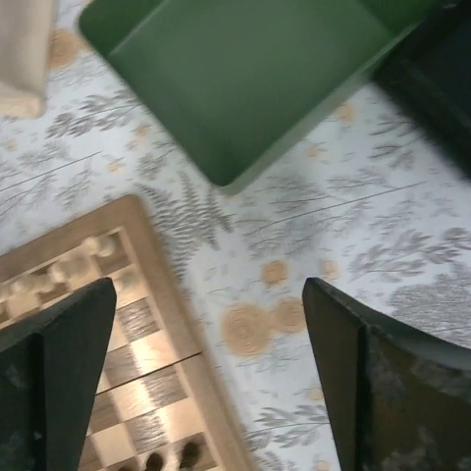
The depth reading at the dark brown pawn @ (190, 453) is 30.4 cm.
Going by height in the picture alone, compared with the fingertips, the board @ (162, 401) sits lower.
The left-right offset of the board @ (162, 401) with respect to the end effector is 3.8 cm to the left.
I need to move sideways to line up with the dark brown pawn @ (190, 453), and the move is 1.4 cm to the left.
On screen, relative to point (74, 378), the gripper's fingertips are higher.
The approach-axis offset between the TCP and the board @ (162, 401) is 1.9 cm.
